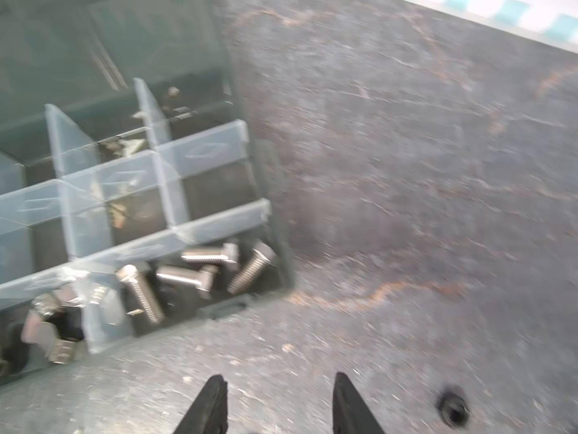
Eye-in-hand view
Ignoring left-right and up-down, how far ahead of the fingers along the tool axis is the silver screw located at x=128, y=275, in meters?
0.130 meters
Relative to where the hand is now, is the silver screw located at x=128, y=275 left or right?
Left
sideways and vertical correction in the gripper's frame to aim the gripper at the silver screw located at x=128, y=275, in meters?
Left: 0.122 meters / down: 0.042 meters
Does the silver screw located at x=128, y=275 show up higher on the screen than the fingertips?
Yes
